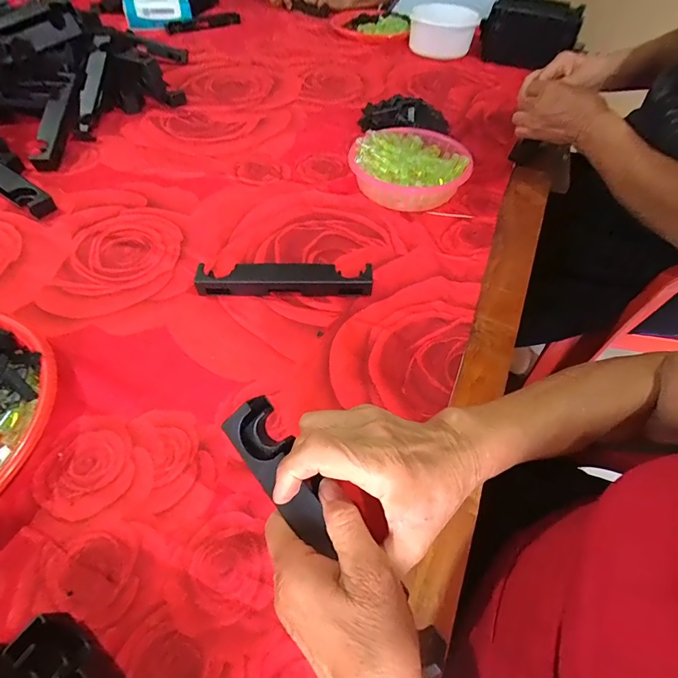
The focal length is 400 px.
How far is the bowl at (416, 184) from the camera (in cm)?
57.9
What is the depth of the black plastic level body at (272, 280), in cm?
45.4
